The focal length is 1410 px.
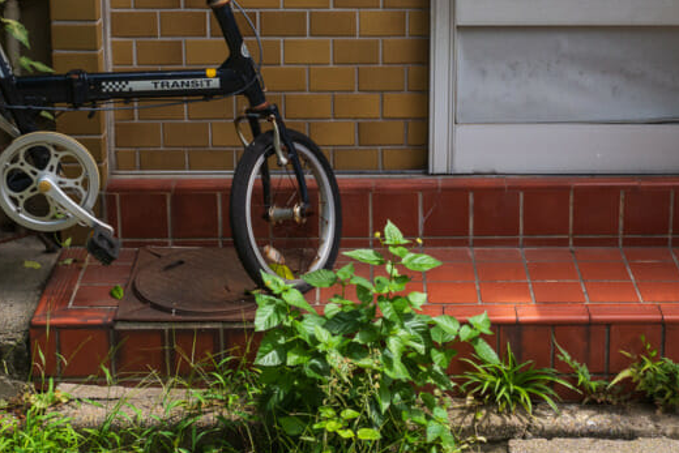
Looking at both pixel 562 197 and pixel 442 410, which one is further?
pixel 562 197

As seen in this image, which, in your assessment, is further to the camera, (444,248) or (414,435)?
(444,248)

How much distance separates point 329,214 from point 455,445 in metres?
0.97

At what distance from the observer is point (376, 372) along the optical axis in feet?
13.9

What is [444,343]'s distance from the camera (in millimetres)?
4563

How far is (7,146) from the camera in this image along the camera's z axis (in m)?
5.05

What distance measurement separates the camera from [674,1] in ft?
16.6

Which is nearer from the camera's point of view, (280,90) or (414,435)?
(414,435)

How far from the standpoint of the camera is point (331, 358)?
4.17 meters

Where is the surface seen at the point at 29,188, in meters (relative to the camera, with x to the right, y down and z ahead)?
(-1.05, -0.13, 4.83)

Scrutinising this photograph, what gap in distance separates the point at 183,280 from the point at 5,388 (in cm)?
69

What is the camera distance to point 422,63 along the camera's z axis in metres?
5.17

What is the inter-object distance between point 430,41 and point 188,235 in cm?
114

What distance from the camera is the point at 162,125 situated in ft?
17.1

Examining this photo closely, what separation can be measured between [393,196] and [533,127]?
58cm

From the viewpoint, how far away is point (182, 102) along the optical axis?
486cm

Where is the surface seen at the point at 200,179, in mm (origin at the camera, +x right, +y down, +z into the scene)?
(-514, -176, 5267)

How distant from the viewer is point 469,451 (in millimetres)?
4533

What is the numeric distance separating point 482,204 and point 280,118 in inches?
36.1

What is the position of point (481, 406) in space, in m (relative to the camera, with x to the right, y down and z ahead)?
(0.46, 0.58, 4.59)

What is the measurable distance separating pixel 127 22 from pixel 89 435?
150cm
